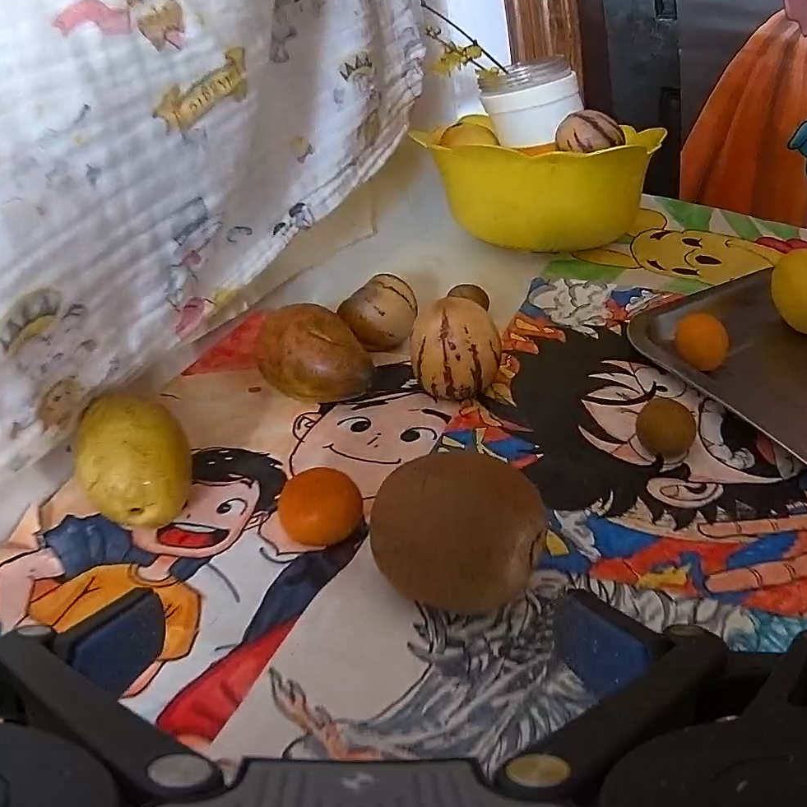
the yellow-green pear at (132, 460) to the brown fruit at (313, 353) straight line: 11.2 cm
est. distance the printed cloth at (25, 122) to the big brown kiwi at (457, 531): 21.7 cm
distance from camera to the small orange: 30.0 cm
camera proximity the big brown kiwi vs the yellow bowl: the big brown kiwi
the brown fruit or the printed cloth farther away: the brown fruit
